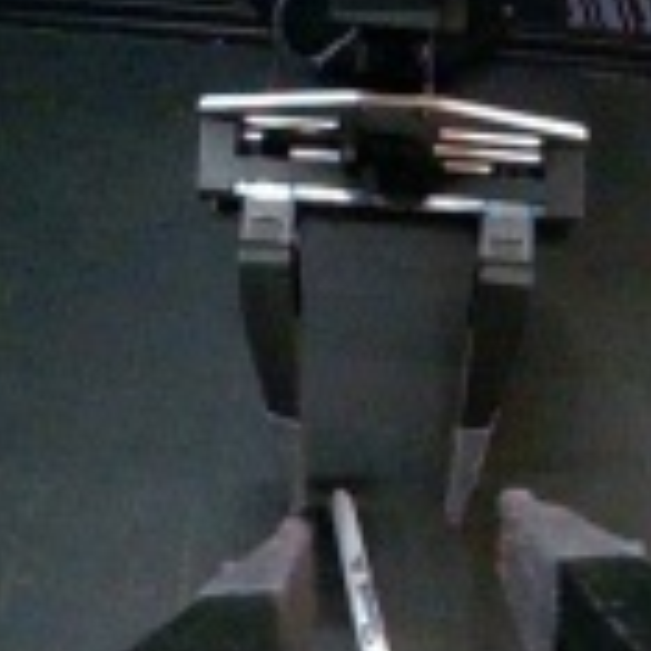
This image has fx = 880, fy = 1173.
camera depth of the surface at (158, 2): 66.1 cm
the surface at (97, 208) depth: 52.0 cm
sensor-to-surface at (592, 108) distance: 60.9 cm
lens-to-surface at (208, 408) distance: 42.7 cm
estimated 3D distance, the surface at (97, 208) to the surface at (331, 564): 23.6 cm
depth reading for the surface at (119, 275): 48.4 cm
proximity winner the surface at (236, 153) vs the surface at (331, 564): The surface at (236, 153)
